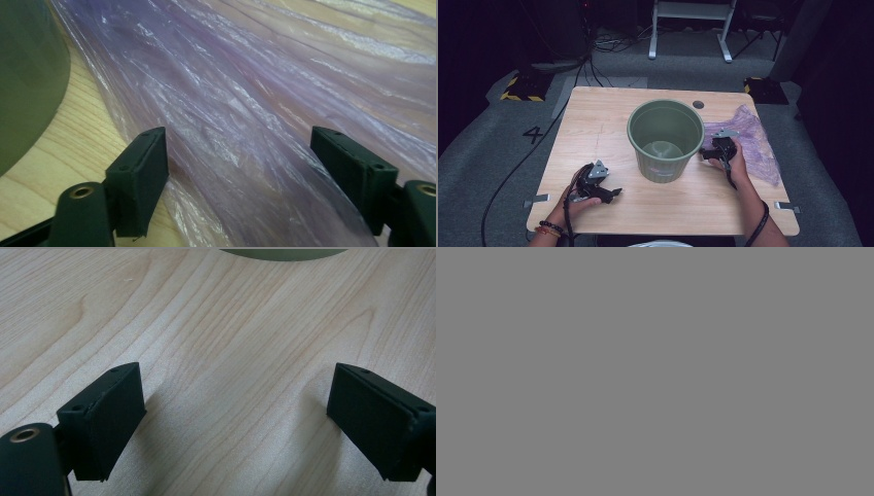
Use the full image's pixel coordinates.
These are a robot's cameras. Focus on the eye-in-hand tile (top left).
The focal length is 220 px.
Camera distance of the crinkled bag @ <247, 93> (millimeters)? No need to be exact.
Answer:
The depth of the crinkled bag @ <247, 93> is 113mm.
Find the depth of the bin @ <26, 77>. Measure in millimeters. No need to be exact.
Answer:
Relative to the camera, the bin @ <26, 77> sits at a depth of 94mm.
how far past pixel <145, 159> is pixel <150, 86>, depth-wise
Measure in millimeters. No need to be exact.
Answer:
From the viewpoint, pixel <150, 86> is farther than pixel <145, 159> by approximately 45mm.
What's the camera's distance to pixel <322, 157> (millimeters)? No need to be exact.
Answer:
Along the camera's viewing axis, pixel <322, 157> is 85mm out.
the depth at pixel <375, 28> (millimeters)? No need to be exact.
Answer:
The camera depth at pixel <375, 28> is 172mm.
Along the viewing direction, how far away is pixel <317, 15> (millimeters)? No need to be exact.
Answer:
Pixel <317, 15> appears at a camera distance of 173mm.
